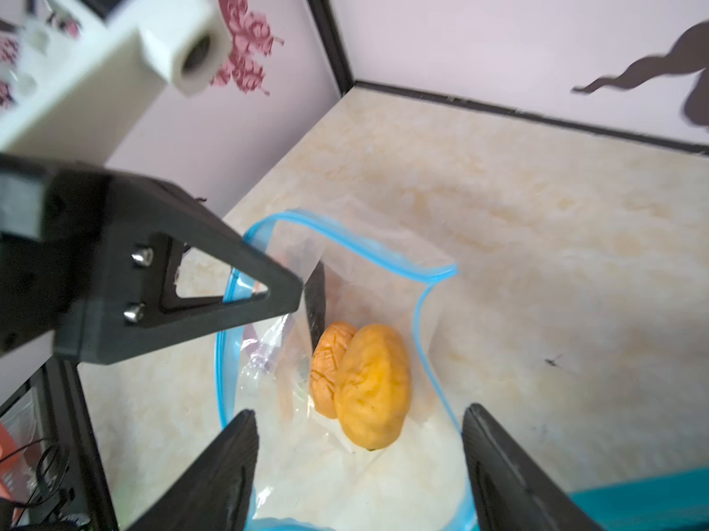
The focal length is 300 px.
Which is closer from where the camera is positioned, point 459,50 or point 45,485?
point 45,485

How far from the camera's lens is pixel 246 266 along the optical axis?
128mm

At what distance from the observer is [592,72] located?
377 millimetres

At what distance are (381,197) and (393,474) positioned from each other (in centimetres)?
32.9

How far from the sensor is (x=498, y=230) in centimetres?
36.5

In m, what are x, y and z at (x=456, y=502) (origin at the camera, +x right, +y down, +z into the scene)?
(0.086, 0.186, 0.259)

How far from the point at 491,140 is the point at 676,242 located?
0.241 metres

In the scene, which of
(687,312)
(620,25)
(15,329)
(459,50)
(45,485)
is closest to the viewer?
(15,329)

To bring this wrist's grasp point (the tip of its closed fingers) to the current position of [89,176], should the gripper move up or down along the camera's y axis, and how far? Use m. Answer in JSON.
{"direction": "up", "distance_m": 0.073}

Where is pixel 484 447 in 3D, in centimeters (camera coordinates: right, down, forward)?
(3.5, 4.6, 8.2)

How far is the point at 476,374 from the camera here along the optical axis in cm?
29.9

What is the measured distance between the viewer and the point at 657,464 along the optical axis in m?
0.229

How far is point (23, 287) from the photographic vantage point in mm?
95

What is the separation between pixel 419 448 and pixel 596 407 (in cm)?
15.6

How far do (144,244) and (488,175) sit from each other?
0.413m

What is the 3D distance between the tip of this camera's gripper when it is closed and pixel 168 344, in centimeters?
8.2

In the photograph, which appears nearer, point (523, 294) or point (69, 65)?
point (69, 65)

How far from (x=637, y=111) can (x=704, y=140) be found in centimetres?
7.6

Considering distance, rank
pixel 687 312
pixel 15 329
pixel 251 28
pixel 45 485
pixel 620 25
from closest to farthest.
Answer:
pixel 15 329 < pixel 687 312 < pixel 620 25 < pixel 45 485 < pixel 251 28

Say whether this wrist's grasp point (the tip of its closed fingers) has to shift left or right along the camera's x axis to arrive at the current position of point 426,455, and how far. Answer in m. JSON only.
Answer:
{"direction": "right", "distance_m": 0.066}

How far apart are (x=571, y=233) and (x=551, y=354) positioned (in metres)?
0.136

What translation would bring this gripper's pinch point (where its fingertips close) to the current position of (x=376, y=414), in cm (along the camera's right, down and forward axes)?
(1.6, 5.6, 12.7)

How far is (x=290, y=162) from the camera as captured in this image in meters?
0.576

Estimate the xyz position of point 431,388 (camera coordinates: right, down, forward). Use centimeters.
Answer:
(7.8, 11.6, 30.6)

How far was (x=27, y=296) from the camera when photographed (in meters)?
0.097

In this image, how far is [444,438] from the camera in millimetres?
283
